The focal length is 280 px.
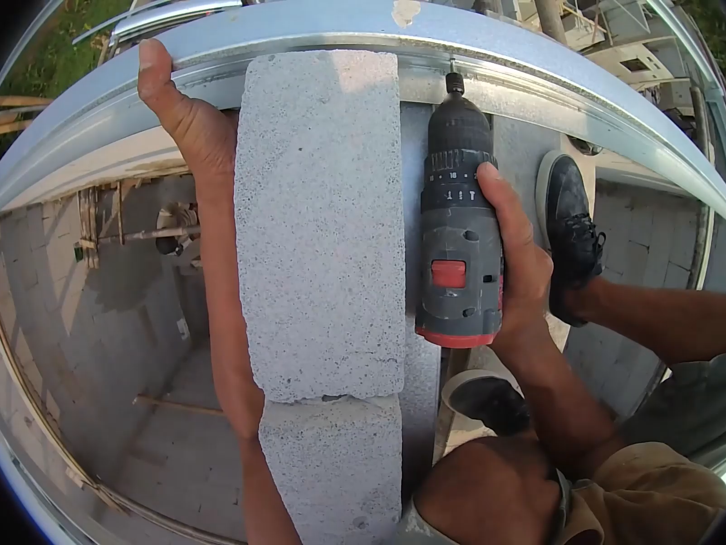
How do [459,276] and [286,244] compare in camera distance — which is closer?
[286,244]

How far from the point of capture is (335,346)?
12.5cm

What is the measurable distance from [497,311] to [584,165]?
45.0cm

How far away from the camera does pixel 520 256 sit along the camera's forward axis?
13.8 cm

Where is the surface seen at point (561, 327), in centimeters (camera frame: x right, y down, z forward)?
(40.1, 11.6, 45.6)

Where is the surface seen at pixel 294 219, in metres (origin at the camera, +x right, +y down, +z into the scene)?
(-0.029, -0.022, 0.114)

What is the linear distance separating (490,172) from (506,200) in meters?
0.017

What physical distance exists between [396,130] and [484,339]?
11.8 cm

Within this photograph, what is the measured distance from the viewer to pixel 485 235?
5.38 inches

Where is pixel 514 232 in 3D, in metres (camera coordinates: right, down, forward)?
(0.081, -0.021, 0.133)

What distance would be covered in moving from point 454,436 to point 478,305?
0.542m

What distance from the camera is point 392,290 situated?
124mm

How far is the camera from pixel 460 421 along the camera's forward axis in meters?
0.508

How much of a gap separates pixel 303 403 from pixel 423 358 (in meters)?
0.101

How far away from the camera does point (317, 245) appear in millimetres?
117

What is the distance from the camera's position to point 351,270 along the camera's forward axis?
0.121 metres

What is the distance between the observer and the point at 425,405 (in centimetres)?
20.1

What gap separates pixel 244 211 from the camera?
110mm

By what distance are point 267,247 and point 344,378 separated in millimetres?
71
